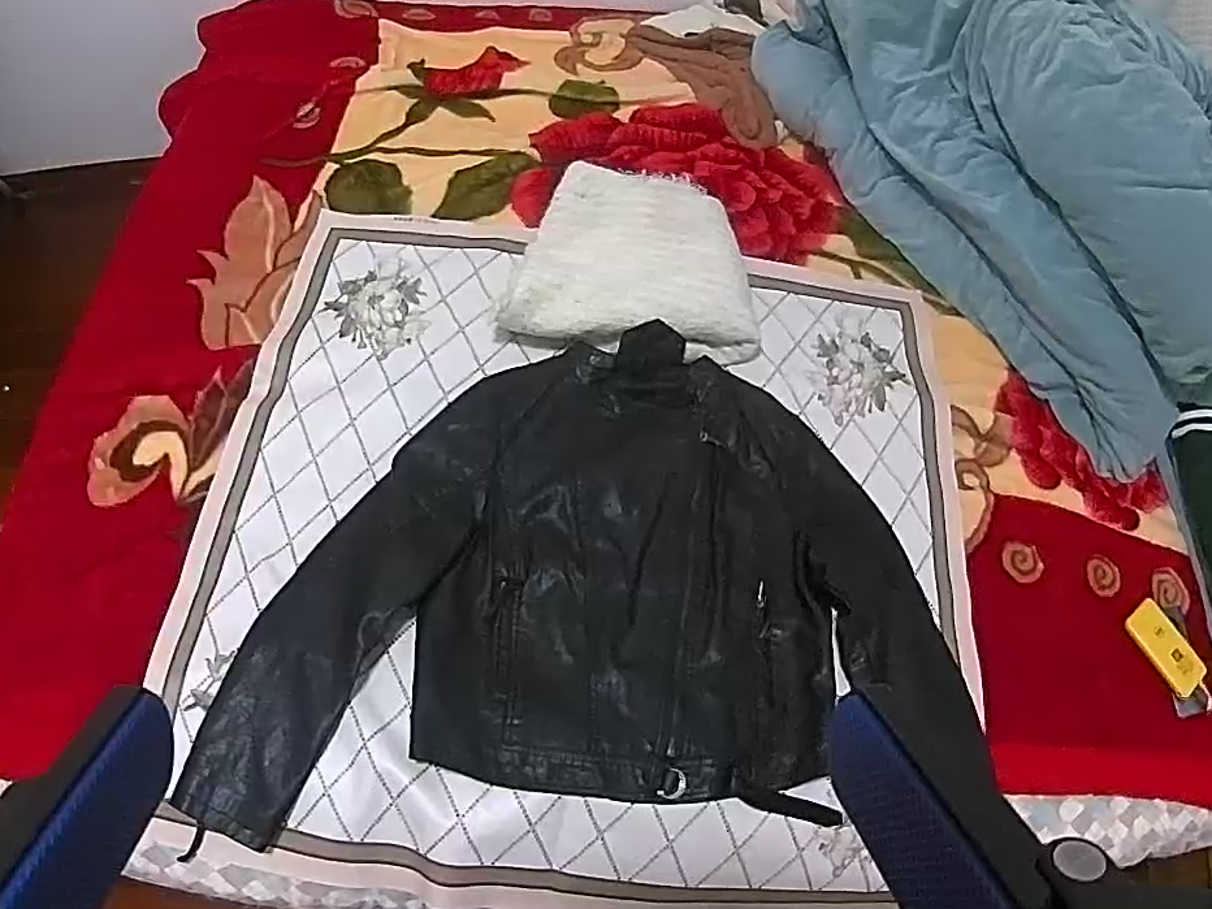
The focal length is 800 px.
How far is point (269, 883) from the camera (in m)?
0.649
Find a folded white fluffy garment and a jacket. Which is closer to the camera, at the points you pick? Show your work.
Folded white fluffy garment: at (628, 265), depth ≈ 91.7 cm
Jacket: at (622, 578), depth ≈ 78.7 cm
Compare the depths: 78.7 < 91.7
Closer: jacket
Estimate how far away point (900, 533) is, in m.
0.812
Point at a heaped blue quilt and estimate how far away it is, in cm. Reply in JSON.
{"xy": [1012, 161], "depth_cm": 89.3}
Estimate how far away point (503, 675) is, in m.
0.730
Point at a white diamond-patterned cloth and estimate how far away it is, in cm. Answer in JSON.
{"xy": [349, 408], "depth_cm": 90.7}
